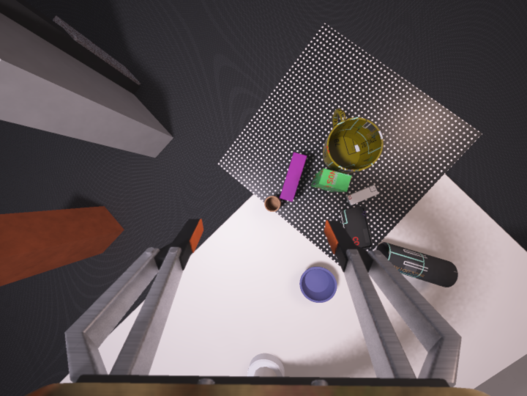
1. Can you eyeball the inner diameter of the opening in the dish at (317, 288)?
3 in
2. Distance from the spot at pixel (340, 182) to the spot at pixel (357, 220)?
7 in
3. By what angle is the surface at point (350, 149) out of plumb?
90 deg
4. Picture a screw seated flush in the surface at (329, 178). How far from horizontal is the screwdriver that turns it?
90 deg
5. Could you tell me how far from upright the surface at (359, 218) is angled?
90 deg
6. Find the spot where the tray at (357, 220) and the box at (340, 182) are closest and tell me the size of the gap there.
2 in
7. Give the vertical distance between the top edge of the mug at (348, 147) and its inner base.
4 in
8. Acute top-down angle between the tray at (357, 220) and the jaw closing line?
77 deg
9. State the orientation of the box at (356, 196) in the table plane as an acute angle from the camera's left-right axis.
24 deg
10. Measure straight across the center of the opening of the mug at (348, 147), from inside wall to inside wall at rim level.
4 in
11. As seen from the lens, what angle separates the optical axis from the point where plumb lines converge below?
9 deg
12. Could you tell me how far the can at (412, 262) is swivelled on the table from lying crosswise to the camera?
16 deg
